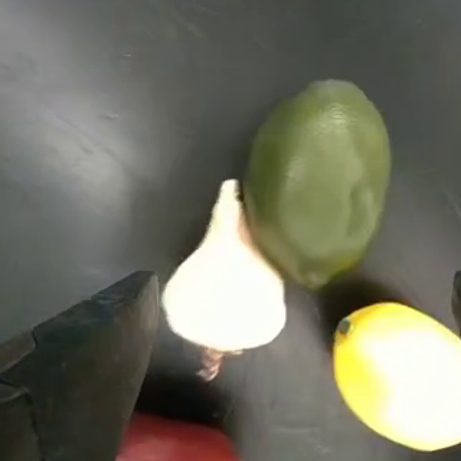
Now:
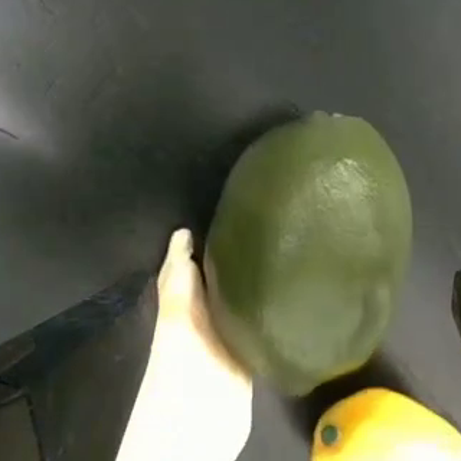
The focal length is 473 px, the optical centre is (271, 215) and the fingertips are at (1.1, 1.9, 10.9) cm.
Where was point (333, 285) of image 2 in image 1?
[330, 194]
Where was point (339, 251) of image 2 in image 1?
[332, 168]
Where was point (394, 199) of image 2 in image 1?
[372, 131]
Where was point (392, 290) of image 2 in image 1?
[375, 196]
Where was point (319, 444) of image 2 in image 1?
[337, 336]
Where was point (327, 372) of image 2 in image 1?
[333, 262]
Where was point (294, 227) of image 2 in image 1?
[299, 153]
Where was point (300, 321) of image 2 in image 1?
[309, 221]
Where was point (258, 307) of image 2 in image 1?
[278, 212]
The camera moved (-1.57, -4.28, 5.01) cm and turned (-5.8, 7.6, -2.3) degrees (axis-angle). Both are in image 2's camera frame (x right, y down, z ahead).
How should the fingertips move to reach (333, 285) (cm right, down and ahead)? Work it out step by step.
Match in image 1: (330, 194)
Lens distortion: small
With the camera's turn undone = (330, 194) rotated by (5.8, -7.6, 2.3) degrees = (269, 147)
Shift in y = 147 - 285 = -138 px
Pixels from centre = 147 - 215 = -68 px
Depth = (focal length * move down - pixels from centre * move ahead) / shift = (473 * (-4.28) - (-68) * 5.01) / (-138) = (-2024.44 - (-340.68)) / (-138) = -1683.76 / (-138) = 12.2 cm
Right of the camera = (x - centre x) * depth / focal length = (333 - 271) * 12.2 / 473 = 1.6 cm
Down from the camera = (y - centre y) * depth / focal length = (285 - 215) * 12.2 / 473 = 1.8 cm
Offset = (right, down, depth) - fingertips = (1.6, 1.8, 12.2) - (1.1, 1.9, 10.9) = (0.5, -0.1, 1.3) cm
Would closing now pinch that exact spot? maybe
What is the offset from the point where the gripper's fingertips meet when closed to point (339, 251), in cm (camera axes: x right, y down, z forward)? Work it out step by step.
Match in image 1: (332, 168)
Lens distortion: small
With the camera's turn undone = (332, 168) rotated by (5.8, -7.6, 2.3) degrees = (272, 121)
Shift in y = 121 - 251 = -130 px
Pixels from centre = 121 - 215 = -94 px
Depth = (focal length * move down - pixels from centre * move ahead) / shift = (473 * (-4.28) - (-94) * 5.01) / (-130) = (-2024.44 - (-470.94)) / (-130) = -1553.5 / (-130) = 11.9 cm
Right of the camera = (x - centre x) * depth / focal length = (339 - 271) * 11.9 / 473 = 1.7 cm
Down from the camera = (y - centre y) * depth / focal length = (251 - 215) * 11.9 / 473 = 0.9 cm
Offset = (right, down, depth) - fingertips = (1.7, 0.9, 11.9) - (1.1, 1.9, 10.9) = (0.6, -1.0, 1.0) cm
Would closing now pinch that exact spot? maybe
